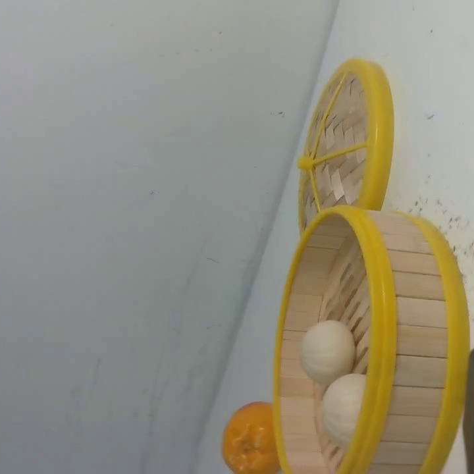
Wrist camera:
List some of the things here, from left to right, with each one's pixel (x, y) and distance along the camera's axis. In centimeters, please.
orange fruit: [248, 446], 64.2 cm
bamboo steamer lid: [345, 158], 55.3 cm
bamboo steamer basket: [394, 278], 37.8 cm

